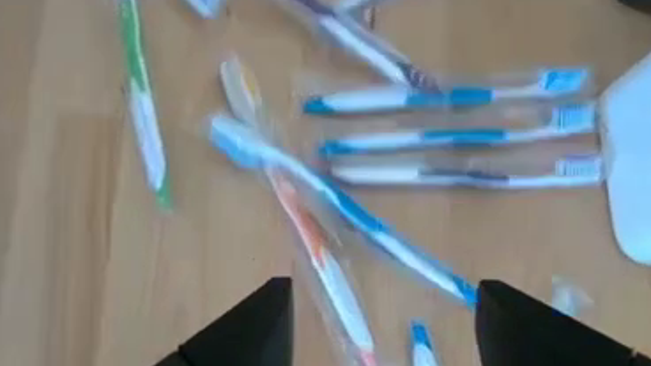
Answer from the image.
Question: What's the camera's distance to the scattered toothbrushes at (455, 138) in centimetres? Digits only.
Answer: 34.4

Question: Guess how far point (517, 234) is from the lens. (Unit: centimetres) Digits only.
Answer: 34.5

Question: From the viewpoint of this shot, is point (457, 312) under 23 cm away?
Answer: no

Question: Depth difference? point (428, 124) vs. point (62, 278). (Unit: centimetres) Digits only.
Answer: 6.5

